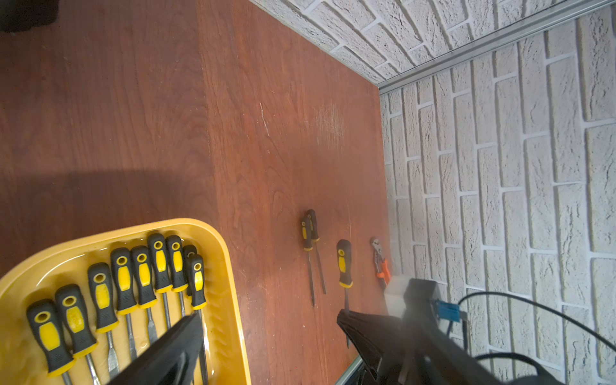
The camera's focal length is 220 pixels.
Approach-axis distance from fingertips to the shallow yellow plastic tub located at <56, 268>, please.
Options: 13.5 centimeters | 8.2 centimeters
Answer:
8.2 centimeters
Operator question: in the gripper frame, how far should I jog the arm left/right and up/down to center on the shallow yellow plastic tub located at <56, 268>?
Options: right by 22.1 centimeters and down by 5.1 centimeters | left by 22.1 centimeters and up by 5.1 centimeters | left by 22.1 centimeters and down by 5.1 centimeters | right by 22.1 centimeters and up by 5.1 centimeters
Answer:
left by 22.1 centimeters and down by 5.1 centimeters
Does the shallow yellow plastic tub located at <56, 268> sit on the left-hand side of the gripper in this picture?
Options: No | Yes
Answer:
Yes
